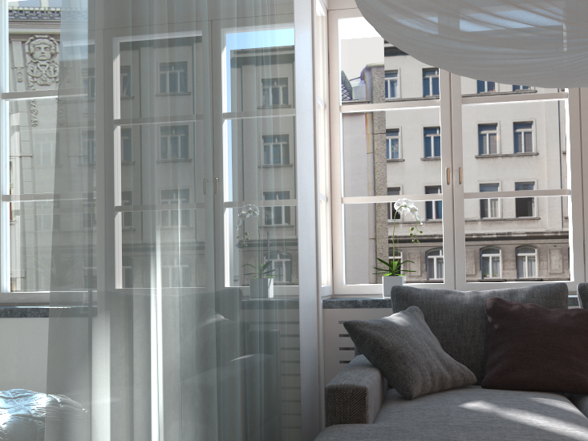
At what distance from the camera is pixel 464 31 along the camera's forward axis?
1566 mm

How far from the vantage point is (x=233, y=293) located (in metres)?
2.15

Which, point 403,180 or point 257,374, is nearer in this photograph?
point 257,374

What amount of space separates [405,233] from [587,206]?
57.7 metres

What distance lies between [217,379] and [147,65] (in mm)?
879

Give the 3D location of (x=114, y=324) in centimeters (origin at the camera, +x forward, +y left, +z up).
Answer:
(136, 34, -20)

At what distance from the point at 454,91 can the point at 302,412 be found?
2.00 m

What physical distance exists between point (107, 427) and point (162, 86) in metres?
0.77

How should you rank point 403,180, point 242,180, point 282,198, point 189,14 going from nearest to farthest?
point 189,14
point 242,180
point 282,198
point 403,180

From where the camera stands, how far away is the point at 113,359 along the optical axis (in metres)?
1.35

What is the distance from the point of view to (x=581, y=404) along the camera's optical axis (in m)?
2.83

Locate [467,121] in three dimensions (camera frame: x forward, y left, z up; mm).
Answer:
(58964, -14402, 8207)

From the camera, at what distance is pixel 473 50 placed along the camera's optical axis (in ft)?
5.51

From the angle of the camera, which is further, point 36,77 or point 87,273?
point 87,273

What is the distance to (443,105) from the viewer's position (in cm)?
399

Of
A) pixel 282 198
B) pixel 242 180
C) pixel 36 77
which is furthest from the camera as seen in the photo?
pixel 282 198

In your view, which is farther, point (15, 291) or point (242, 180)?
point (242, 180)

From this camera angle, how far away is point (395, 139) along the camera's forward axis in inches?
2429

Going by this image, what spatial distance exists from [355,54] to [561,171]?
65.7 ft

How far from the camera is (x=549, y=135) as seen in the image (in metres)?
55.6

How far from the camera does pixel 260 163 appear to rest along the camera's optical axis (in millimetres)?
2520

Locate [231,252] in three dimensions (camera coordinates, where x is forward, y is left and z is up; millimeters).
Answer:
(2136, 188, -98)

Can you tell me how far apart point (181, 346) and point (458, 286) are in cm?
249
